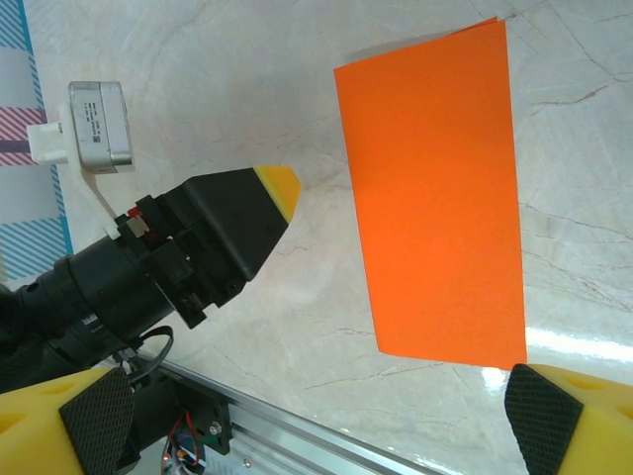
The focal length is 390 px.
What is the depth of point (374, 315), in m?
0.276
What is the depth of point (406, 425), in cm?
27.7
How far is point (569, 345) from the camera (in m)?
0.203
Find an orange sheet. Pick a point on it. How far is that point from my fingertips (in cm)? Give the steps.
Where the fingertips would meet: pixel (318, 385), depth ≈ 9.3 cm
Orange sheet: pixel (427, 114), depth ≈ 22.6 cm
Forward = object depth − fingertip depth = 22.6 − 9.3 = 13.3 cm
Right of the fingertips ≈ 6.6 cm
Down from the fingertips ≈ -10.8 cm
Distance = √(forward² + right² + down²) = √(13.3² + 6.6² + (-10.8)²) = 18.4 cm
